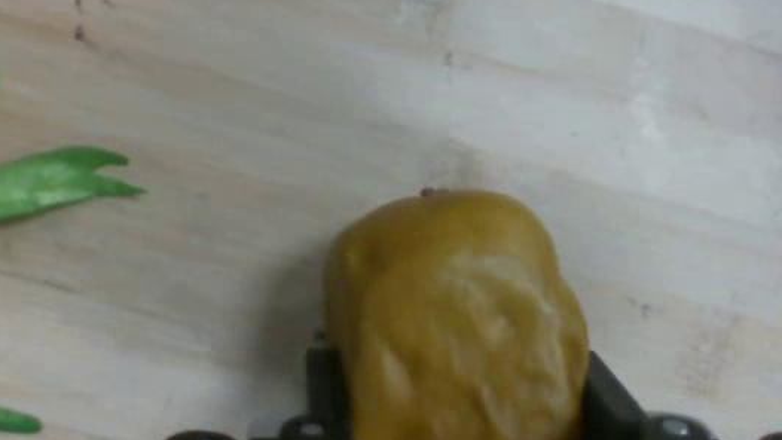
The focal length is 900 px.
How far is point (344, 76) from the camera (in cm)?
23.2
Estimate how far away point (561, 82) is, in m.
0.236
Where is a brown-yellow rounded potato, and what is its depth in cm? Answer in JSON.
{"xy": [457, 324], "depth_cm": 15.9}
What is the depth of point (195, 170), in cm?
22.6
